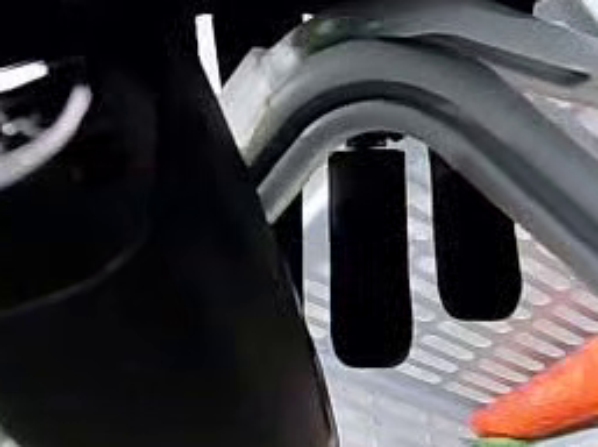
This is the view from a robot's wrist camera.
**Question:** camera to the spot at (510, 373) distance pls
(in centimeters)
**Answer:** 43.1cm

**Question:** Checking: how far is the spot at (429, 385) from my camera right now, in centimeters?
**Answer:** 41.4cm

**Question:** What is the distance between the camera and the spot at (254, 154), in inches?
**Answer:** 3.5in

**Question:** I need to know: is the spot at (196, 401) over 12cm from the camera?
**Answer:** no

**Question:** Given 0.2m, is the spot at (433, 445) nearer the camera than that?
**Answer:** no

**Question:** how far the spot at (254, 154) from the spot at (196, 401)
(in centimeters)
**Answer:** 3.2cm

